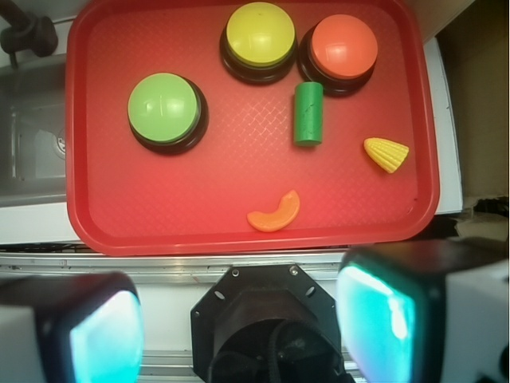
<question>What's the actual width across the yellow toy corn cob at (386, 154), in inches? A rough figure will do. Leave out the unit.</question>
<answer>1</answer>
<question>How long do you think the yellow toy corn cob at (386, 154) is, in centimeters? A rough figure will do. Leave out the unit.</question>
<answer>5</answer>
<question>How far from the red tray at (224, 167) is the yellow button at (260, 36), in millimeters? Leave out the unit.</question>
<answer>141</answer>
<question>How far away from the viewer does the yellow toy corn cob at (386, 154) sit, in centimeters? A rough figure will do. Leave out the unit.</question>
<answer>27</answer>
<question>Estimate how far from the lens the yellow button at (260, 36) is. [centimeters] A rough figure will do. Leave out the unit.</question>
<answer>26</answer>
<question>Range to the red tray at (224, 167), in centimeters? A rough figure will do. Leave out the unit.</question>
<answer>29</answer>
